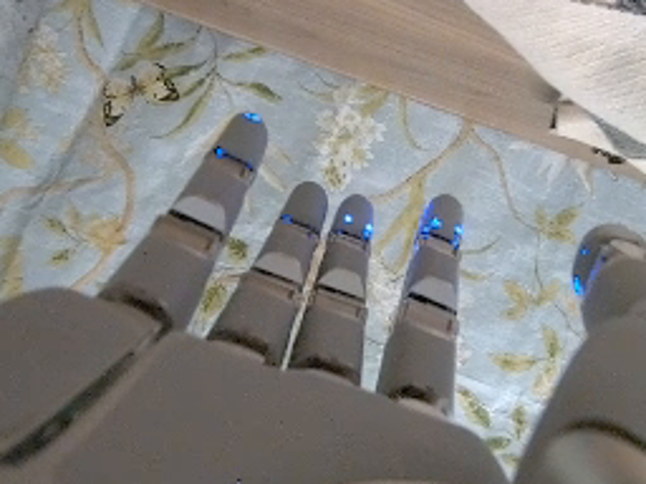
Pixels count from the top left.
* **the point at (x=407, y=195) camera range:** 595 mm
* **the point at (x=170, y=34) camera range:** 618 mm
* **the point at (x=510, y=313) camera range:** 583 mm
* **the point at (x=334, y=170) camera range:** 600 mm
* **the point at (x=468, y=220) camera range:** 591 mm
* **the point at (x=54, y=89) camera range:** 626 mm
